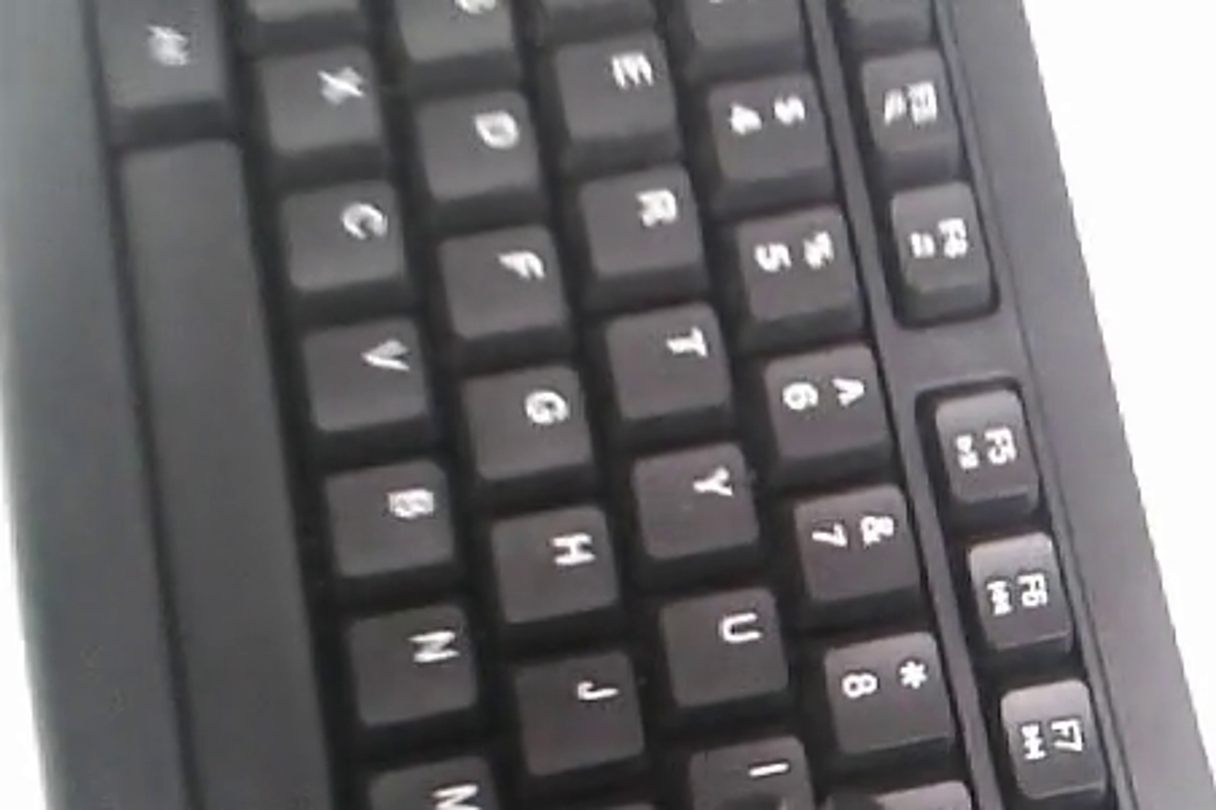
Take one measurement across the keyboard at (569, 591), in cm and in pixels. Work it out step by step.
Actual size ≈ 14.2 cm
Edge pixels: (34, 651), (1144, 528)
Size in the image = √((1144 - 34)² + (651 - 528)²) = 1117 px
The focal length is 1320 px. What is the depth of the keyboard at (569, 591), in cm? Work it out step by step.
Distance = focal length × actual size / size in the image = 1320 × 14.2 / 1117 = 16.8 cm
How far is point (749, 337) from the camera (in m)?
0.174
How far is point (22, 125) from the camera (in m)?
0.179
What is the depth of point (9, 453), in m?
0.174
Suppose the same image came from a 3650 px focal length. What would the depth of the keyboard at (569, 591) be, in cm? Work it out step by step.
Distance = focal length × actual size / size in the image = 3650 × 14.2 / 1117 = 46.4 cm
